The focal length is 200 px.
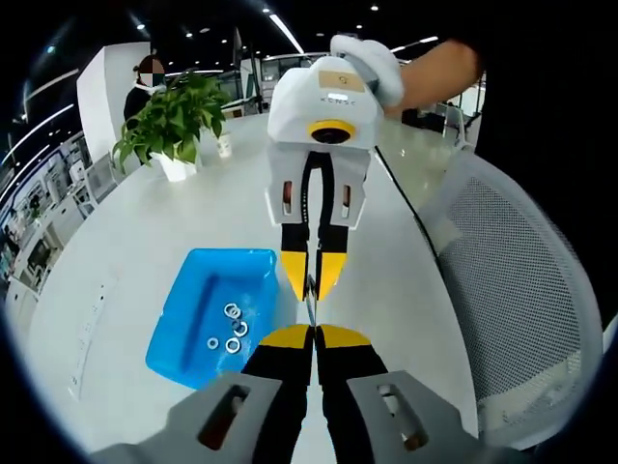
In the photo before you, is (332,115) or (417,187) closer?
(332,115)

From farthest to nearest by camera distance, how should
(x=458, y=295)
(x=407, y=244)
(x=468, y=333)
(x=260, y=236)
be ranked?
(x=260, y=236)
(x=407, y=244)
(x=458, y=295)
(x=468, y=333)

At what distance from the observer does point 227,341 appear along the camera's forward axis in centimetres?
19.4

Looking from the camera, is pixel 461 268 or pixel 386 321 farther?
pixel 461 268

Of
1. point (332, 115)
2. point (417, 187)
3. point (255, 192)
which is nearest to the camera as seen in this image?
point (332, 115)

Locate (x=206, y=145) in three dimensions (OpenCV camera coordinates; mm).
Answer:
(-522, -428, 839)

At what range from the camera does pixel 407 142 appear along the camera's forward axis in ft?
10.370

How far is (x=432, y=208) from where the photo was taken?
332 mm

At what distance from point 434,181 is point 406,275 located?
2.312m

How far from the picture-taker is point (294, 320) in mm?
220

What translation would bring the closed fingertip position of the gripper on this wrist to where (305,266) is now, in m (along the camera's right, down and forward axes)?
(-0.009, -0.031, 0.050)

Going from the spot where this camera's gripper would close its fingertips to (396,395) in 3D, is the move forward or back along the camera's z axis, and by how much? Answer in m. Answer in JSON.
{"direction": "back", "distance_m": 0.071}

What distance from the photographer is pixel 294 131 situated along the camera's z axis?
11.1 centimetres

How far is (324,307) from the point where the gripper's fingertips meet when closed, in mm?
120

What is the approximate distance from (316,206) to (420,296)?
0.245m

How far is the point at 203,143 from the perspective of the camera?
2.901ft

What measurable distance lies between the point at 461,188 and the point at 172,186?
742 millimetres

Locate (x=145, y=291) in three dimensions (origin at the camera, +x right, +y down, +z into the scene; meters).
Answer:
(-0.275, 0.096, 0.241)

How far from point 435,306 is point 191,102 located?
68.2cm

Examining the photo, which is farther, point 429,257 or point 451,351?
point 429,257

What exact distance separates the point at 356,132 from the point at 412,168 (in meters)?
2.629

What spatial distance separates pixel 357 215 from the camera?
16.4 cm

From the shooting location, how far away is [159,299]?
233 millimetres

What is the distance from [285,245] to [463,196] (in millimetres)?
296

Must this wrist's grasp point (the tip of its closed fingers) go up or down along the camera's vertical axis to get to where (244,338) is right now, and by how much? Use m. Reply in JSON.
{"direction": "down", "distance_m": 0.061}

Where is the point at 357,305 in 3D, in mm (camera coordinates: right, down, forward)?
(54, 87, 230)

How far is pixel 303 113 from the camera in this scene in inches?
3.71
